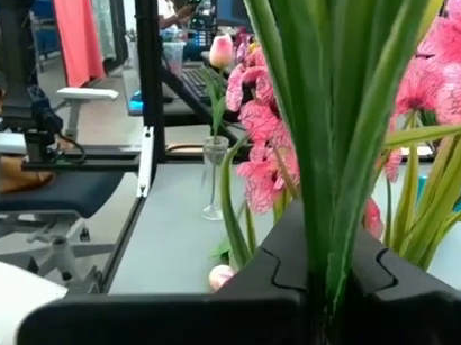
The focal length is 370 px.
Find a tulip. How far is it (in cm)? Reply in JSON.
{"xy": [222, 48], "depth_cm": 48.7}
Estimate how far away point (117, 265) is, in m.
0.54
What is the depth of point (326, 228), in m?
0.08
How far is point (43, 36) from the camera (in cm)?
436.1
